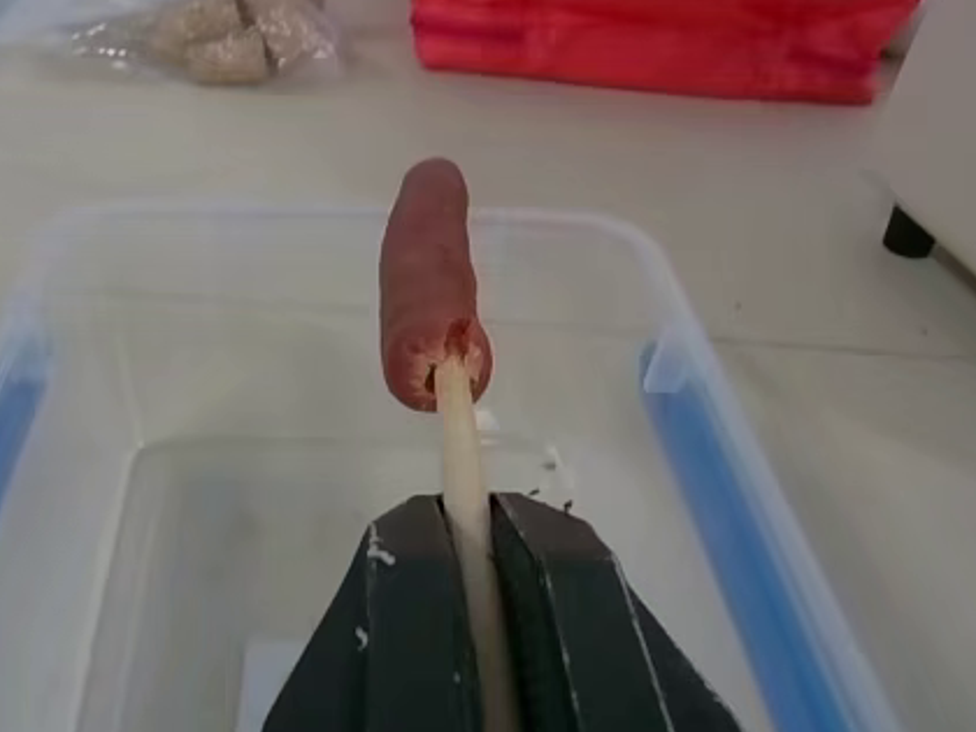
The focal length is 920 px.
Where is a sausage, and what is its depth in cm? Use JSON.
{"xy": [431, 282], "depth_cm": 12.9}
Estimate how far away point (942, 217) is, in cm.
32.0
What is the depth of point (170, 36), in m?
0.425
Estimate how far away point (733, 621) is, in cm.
20.6
